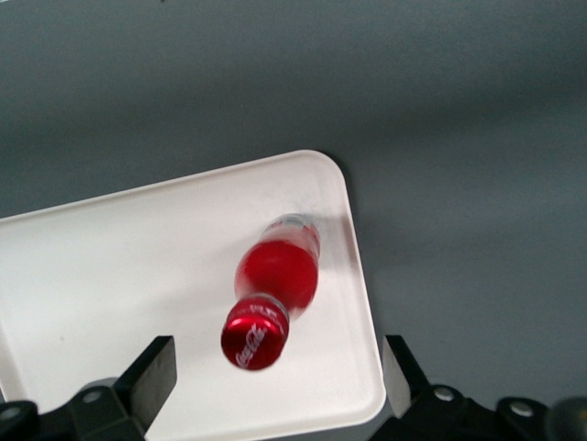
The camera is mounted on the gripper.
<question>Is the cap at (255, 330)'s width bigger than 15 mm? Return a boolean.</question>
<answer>true</answer>
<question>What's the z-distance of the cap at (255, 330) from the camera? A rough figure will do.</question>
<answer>15 cm</answer>
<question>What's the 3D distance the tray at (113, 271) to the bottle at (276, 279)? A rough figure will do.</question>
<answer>21 cm</answer>
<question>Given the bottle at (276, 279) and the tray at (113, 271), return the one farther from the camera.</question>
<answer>the tray</answer>
